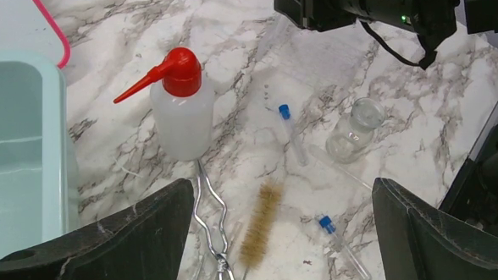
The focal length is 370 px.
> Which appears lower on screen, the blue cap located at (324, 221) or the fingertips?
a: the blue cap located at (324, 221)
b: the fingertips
a
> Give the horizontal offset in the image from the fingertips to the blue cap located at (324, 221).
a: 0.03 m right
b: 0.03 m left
a
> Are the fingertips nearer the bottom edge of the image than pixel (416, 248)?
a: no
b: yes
a
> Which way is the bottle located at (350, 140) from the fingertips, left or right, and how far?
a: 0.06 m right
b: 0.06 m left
a
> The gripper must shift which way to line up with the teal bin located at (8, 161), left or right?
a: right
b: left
b
